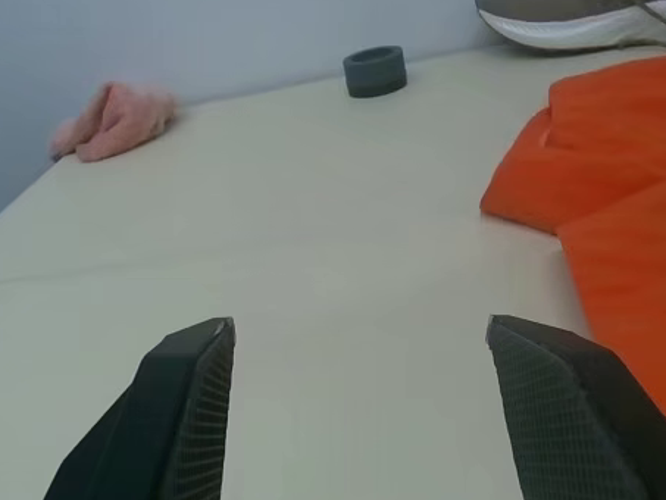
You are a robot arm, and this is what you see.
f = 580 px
Seen from the camera, of pixel x=503, y=2 and pixel x=657, y=330 the further one is pixel x=503, y=2.
Comparing pixel x=160, y=356 and pixel x=500, y=241, the smaller distance from the camera belongs to pixel x=160, y=356.
From the look of it, pixel x=619, y=291 is 0.238 m from the camera.
From the lens, pixel x=632, y=411 is about 0.067 m away.
The camera is separated from pixel x=496, y=213 by 0.351 m.
